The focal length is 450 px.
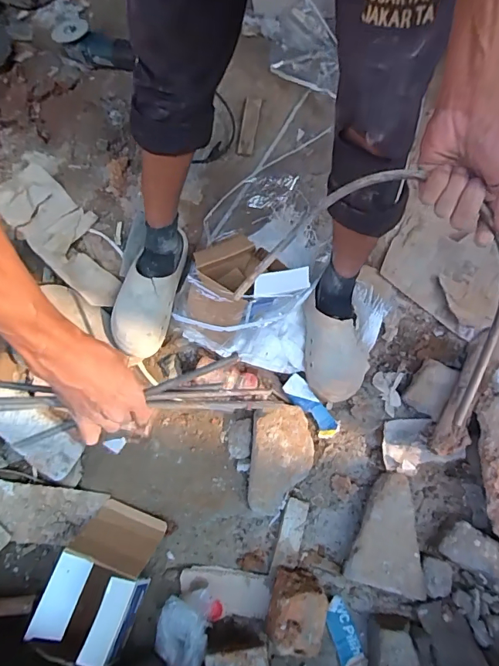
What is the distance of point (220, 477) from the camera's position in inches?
32.66

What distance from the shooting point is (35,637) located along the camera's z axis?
64.1cm

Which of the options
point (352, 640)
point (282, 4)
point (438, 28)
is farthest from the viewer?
point (282, 4)

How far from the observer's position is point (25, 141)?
1047mm

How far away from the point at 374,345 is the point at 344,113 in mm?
507

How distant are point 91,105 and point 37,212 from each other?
0.326m

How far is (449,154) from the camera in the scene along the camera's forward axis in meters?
0.416

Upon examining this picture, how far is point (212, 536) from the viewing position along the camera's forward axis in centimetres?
81.3

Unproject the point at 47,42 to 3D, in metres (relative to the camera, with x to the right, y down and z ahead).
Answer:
(-0.524, -0.753, 1.175)

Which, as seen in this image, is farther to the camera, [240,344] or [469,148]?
[240,344]

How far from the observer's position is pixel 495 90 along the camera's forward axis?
37.8 centimetres

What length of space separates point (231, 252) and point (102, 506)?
522 millimetres

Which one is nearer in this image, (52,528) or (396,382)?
(52,528)

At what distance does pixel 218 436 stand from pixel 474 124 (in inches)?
25.79

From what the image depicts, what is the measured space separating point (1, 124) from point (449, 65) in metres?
1.050

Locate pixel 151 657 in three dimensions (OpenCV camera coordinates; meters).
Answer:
(-0.151, 0.500, 0.688)

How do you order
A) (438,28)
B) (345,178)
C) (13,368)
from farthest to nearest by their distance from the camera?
(13,368), (345,178), (438,28)

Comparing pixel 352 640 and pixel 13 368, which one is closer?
pixel 352 640

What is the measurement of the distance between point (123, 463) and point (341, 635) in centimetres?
47.8

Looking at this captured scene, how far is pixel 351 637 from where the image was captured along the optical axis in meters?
0.754

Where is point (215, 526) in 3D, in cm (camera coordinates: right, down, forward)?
(-6.2, 35.1, 81.5)

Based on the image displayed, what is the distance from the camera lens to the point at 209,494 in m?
0.823

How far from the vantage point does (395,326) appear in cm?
95.0
